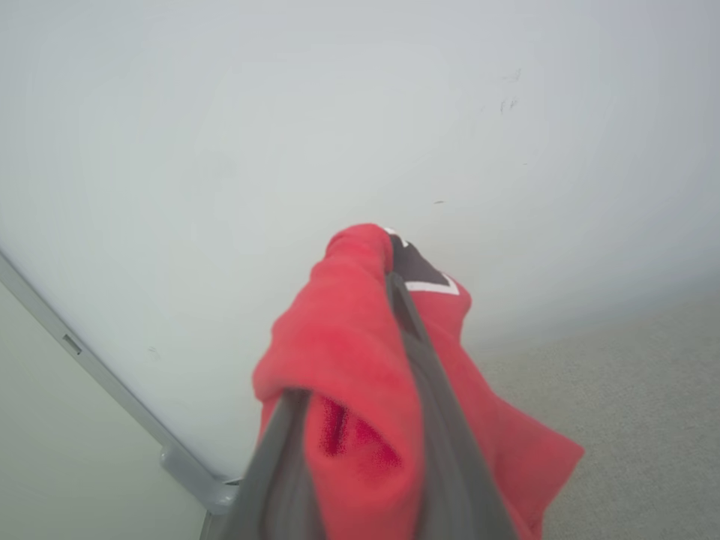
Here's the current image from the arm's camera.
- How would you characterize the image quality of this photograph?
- The image appears hazy and soft, with low contrast.
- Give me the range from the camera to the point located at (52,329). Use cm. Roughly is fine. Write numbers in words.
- fifty-three centimetres
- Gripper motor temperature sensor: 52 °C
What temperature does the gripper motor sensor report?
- 52 °C
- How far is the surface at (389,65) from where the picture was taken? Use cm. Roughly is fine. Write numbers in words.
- forty centimetres
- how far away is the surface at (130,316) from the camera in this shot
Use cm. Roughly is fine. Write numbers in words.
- sixty-one centimetres
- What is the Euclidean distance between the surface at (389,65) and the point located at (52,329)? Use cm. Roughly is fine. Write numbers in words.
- fifty-seven centimetres
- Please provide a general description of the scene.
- A gripper with dark jaws is holding a bunched piece of red fabric that bears a black patch with white edging. Behind it is a plain, pale surface with a few faint marks, with a grey speckled area at the lower right. A grey strip runs diagonally along the left side.
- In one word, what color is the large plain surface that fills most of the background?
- White
